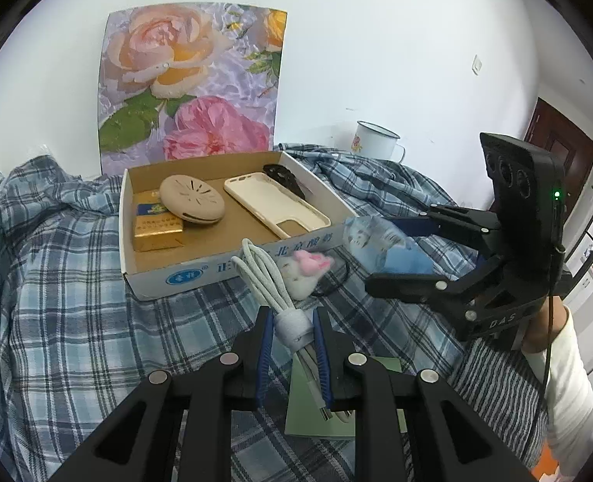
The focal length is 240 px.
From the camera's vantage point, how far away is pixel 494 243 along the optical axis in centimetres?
13.7

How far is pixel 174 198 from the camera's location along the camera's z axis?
21.3cm

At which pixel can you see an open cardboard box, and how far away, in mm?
(169,279), 163 mm

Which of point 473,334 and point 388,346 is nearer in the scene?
point 473,334

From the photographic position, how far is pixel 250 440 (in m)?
0.111

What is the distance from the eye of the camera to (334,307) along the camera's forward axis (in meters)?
0.208

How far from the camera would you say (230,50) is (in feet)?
0.886

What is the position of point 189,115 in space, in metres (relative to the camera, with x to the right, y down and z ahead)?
(-0.159, -0.191, 0.299)

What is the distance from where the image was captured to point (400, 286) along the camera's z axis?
135 millimetres

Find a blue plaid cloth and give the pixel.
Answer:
(61, 284)

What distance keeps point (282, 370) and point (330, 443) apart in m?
0.065

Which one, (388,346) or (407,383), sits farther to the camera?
(388,346)

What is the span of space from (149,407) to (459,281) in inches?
6.39

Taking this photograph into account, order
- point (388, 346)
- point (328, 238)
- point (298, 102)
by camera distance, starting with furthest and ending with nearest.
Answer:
point (298, 102)
point (328, 238)
point (388, 346)

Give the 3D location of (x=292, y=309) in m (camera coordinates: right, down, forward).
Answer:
(-0.002, 0.035, 0.118)

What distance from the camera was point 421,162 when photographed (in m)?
0.833

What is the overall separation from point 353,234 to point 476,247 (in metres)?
0.113

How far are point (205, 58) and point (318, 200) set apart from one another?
279mm

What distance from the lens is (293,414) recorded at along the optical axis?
12.4cm
